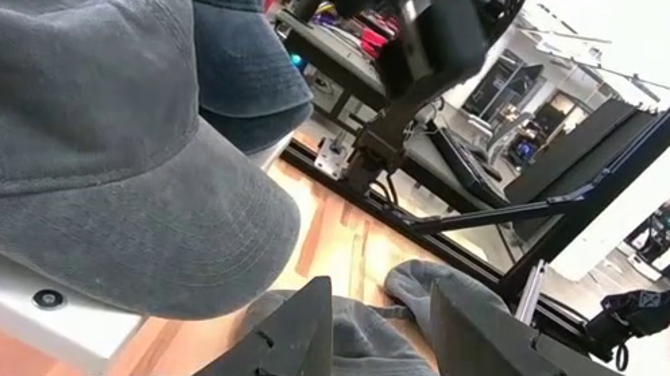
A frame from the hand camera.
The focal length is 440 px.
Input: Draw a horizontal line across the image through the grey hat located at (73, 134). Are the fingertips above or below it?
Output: below
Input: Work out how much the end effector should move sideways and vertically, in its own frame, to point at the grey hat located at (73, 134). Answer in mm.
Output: 102 left; 33 up
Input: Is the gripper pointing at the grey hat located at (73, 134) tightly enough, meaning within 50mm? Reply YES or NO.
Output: NO
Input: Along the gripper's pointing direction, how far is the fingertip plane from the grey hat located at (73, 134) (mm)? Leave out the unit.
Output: 49
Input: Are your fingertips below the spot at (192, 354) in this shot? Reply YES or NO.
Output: NO
